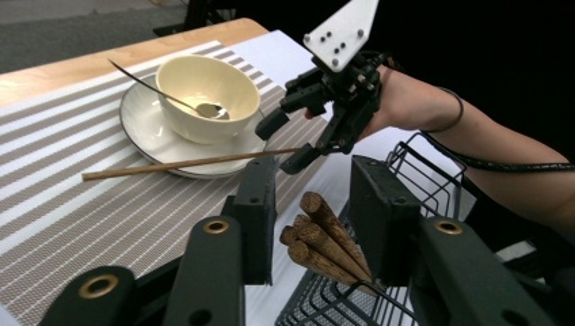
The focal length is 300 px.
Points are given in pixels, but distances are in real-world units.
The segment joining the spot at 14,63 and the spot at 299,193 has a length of 139 cm.
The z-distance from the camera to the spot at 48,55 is 123 cm.
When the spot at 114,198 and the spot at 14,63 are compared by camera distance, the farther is the spot at 14,63.
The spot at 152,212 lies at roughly 30 cm from the camera.
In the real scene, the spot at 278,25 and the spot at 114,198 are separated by 141 cm, point to point.
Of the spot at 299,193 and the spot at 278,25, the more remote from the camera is the spot at 278,25.
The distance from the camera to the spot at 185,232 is 30 cm.
